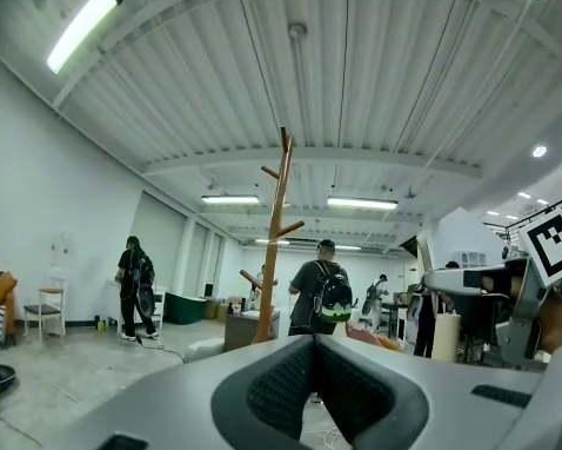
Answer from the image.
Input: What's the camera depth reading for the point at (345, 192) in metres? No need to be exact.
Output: roughly 4.0 m
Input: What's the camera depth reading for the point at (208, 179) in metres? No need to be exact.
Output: roughly 4.2 m
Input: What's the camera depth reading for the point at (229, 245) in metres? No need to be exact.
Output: roughly 6.3 m
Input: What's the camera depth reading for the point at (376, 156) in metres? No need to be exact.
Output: roughly 2.6 m
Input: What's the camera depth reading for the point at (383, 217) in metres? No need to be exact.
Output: roughly 4.3 m
